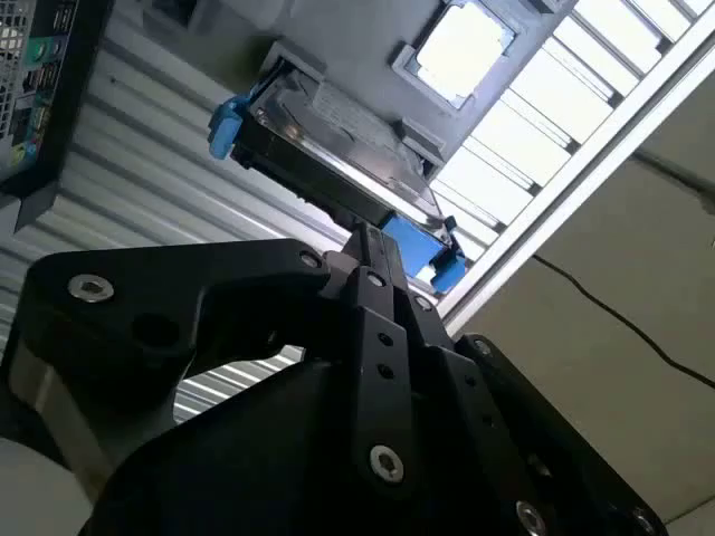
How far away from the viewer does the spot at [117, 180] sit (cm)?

33.1 cm

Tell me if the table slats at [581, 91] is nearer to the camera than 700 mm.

yes

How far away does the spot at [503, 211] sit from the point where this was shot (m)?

0.349 m

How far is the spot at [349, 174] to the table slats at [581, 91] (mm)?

219 mm

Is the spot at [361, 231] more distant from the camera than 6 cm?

yes

